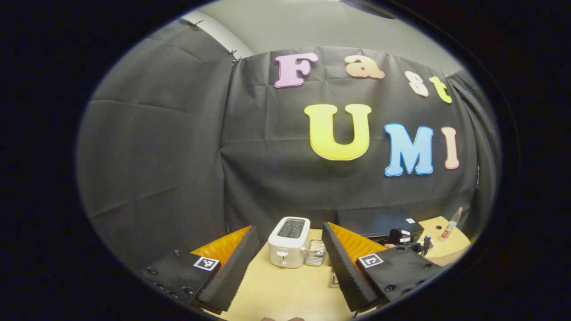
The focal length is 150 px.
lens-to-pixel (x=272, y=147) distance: 76.0 centimeters
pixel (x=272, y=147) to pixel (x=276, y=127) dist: 12.9 centimeters
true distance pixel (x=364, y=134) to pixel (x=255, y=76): 78.8 centimeters
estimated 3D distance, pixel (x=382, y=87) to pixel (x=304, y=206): 92.0 centimeters
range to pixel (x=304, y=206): 74.1 centimeters
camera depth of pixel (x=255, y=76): 77.1 centimeters
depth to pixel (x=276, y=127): 76.0 centimeters
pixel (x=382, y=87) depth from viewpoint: 57.8 centimeters
